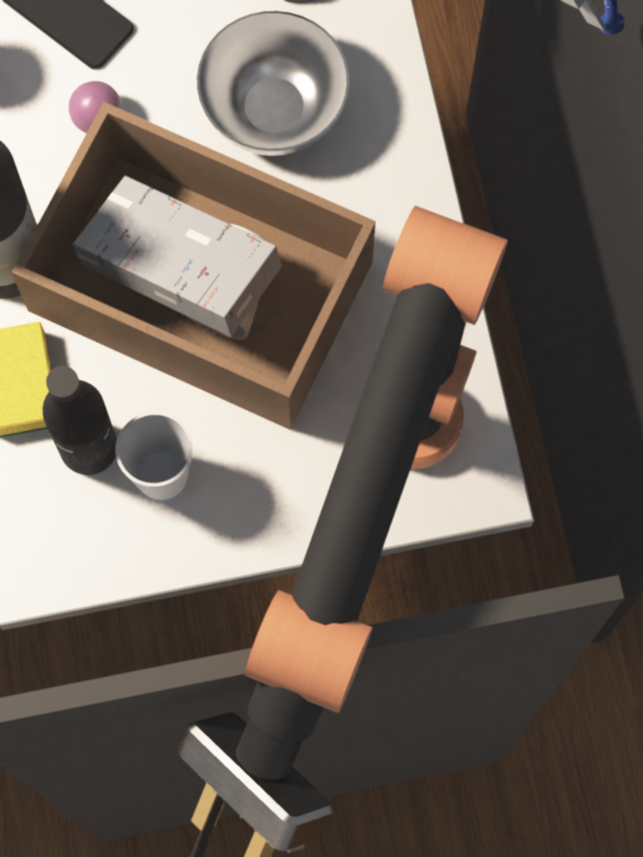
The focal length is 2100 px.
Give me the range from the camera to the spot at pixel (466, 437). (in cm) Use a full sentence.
From the look of it, the spot at pixel (466, 437) is 214 cm from the camera.
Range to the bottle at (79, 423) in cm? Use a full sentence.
The depth of the bottle at (79, 423) is 197 cm.
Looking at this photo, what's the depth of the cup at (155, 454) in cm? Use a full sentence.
The distance between the camera and the cup at (155, 454) comes out to 213 cm.
